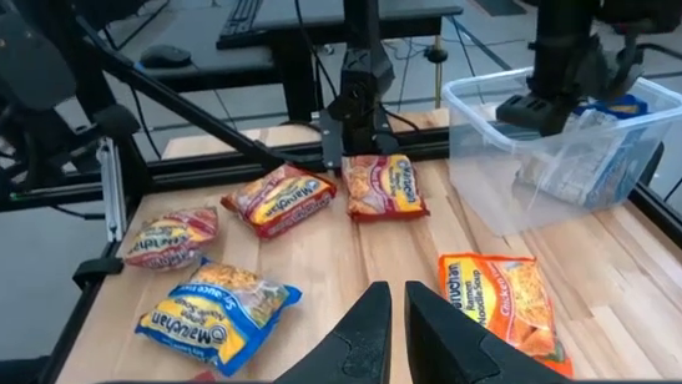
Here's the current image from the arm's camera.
- gripper lateral delta to the blue-and-yellow noodle packet seen at (213, 318): 16.0 cm left
- gripper-frame vertical shift to the blue-and-yellow noodle packet seen at (213, 318): 17.5 cm down
- claw tip to the orange-and-yellow packet seen at (491, 284) distance: 34.6 cm
- forward distance from the jaw tips along the gripper's axis to the blue-and-yellow noodle packet seen at (213, 318): 25.3 cm
